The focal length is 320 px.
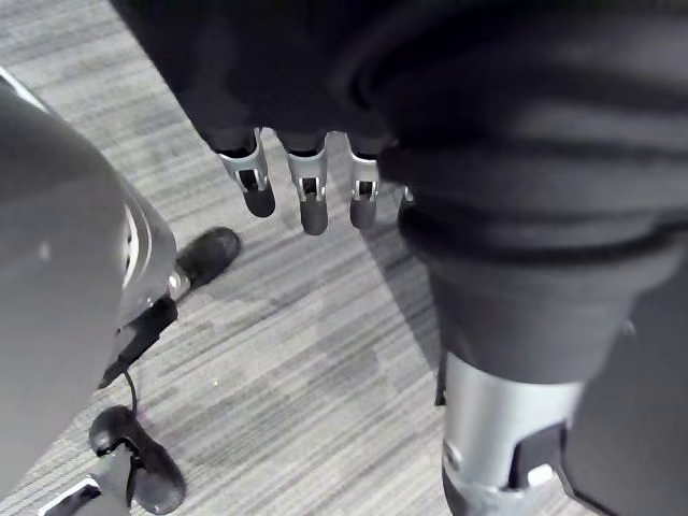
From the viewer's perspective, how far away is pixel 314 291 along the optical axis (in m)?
0.596

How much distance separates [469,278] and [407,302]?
58.4cm

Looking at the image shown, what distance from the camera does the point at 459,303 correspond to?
72 millimetres

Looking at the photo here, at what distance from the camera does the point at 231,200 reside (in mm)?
565

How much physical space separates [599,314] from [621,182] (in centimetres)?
2.7

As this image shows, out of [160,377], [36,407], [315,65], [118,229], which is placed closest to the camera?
[315,65]

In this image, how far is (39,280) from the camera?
3.03 inches

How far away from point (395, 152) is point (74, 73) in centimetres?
69.2

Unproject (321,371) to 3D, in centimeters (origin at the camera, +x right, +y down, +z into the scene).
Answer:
(-5.4, 18.9, 59.2)

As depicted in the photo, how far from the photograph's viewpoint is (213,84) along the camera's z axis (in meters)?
0.076

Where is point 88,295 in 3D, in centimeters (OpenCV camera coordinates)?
(-7.6, 0.8, 9.4)

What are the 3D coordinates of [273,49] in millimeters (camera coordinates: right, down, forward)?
(-15, -42, 62)

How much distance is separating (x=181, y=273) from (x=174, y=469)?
1.069 ft

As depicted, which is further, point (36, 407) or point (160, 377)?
point (160, 377)

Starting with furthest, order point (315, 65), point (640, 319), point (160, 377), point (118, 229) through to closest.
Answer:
point (160, 377) → point (640, 319) → point (118, 229) → point (315, 65)

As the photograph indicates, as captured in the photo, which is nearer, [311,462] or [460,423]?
[460,423]

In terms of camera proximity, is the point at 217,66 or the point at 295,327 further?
the point at 295,327

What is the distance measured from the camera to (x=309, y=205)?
0.192 meters

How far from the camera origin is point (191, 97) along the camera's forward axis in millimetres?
83

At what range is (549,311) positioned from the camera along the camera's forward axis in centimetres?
6.3

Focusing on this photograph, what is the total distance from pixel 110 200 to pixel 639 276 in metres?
0.135

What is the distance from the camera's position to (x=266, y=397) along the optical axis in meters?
0.569

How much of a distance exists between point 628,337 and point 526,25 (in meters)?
0.341
